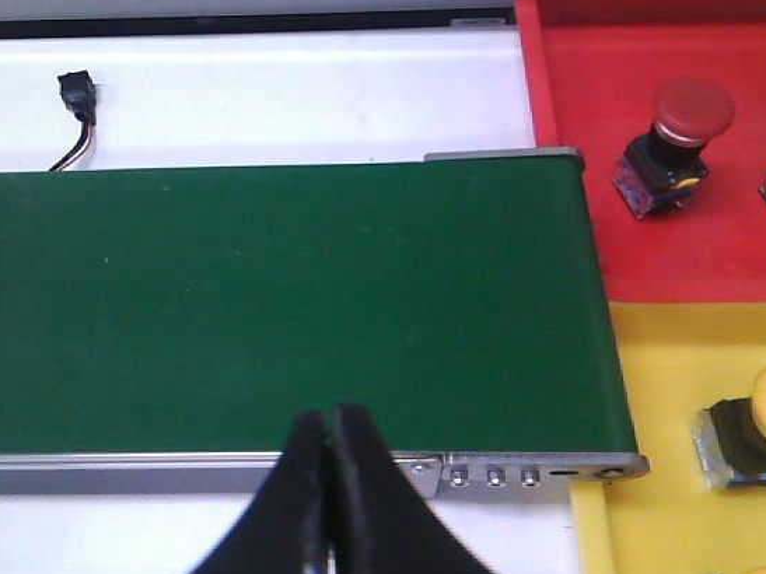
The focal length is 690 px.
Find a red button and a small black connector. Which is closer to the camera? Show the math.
Red button: pixel (693, 108), depth ≈ 34.3 cm
Small black connector: pixel (77, 88), depth ≈ 46.6 cm
Compare the depths: 34.3 < 46.6
Answer: red button
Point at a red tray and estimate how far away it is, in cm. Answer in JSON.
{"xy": [609, 32], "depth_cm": 47.4}
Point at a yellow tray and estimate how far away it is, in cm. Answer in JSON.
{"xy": [691, 357], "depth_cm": 35.9}
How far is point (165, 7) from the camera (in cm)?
49.9
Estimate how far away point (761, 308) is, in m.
0.342
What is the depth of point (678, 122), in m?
0.342
